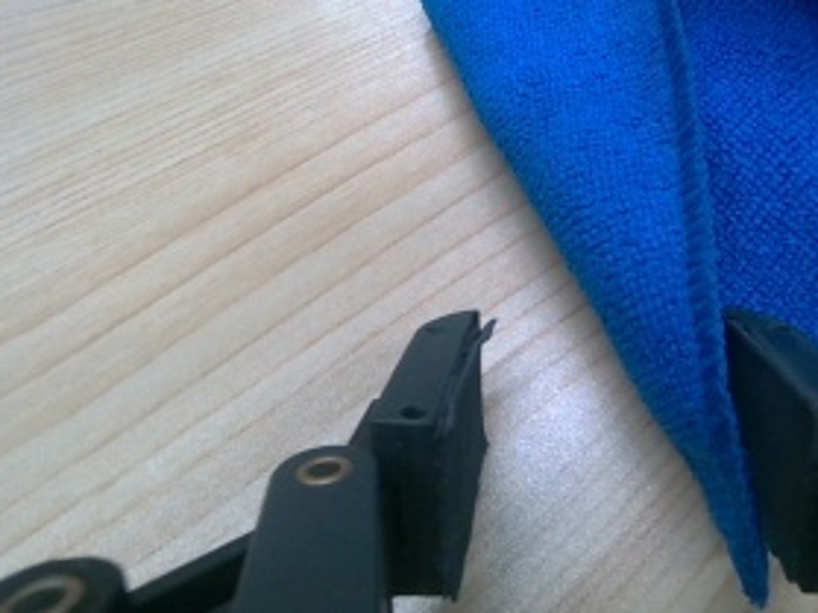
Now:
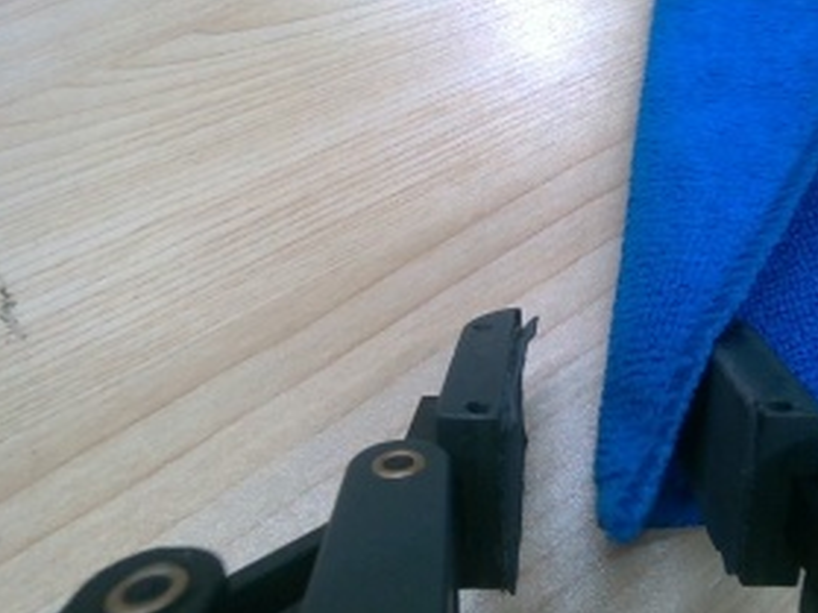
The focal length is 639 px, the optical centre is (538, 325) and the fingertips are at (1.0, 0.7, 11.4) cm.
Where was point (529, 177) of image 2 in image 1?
[311, 144]
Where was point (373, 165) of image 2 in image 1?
[148, 139]
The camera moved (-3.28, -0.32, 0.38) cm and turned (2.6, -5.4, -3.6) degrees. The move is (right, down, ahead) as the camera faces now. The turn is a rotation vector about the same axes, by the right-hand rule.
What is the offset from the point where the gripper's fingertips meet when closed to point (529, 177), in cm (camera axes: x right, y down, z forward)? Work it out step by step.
Same point in image 1: (311, 144)
Lens distortion: small
Corrected for the turn = (311, 144) rotated by (-2.6, 5.4, 3.6) degrees = (389, 168)
Disparity in x = 389 - 529 = -140 px
Pixels from centre = 389 - 538 = -149 px
Depth = (focal length × move right - pixels from centre × move ahead) / disparity = (639 × (-3.28) - (-149) × 0.38) / (-140) = (-2095.92 - (-56.62)) / (-140) = -2039.3 / (-140) = 14.6 cm
Right of the camera = (x - centre x) × depth / focal length = (529 - 538) × 14.6 / 639 = -0.2 cm
Down from the camera = (y - centre y) × depth / focal length = (177 - 325) × 14.6 / 639 = -3.4 cm
From the fingertips = (right, down, depth) - fingertips = (-0.2, -3.4, 14.6) - (1.0, 0.7, 11.4) = (-1.2, -4.1, 3.2) cm
Between the fingers? no
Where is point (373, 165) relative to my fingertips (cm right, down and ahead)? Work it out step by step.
Same point in image 1: (148, 139)
Lens distortion: small
Corrected for the turn = (148, 139) rotated by (-2.6, 5.4, 3.6) degrees = (241, 158)
Disparity in x = 241 - 373 = -132 px
Pixels from centre = 241 - 538 = -297 px
Depth = (focal length × move right - pixels from centre × move ahead) / disparity = (639 × (-3.28) - (-297) × 0.38) / (-132) = (-2095.92 - (-112.86)) / (-132) = -1983.06 / (-132) = 15.0 cm
Right of the camera = (x - centre x) × depth / focal length = (373 - 538) × 15.0 / 639 = -3.9 cm
Down from the camera = (y - centre y) × depth / focal length = (165 - 325) × 15.0 / 639 = -3.8 cm
From the fingertips = (right, down, depth) - fingertips = (-3.9, -3.8, 15.0) - (1.0, 0.7, 11.4) = (-4.9, -4.5, 3.6) cm
Between the fingers? no
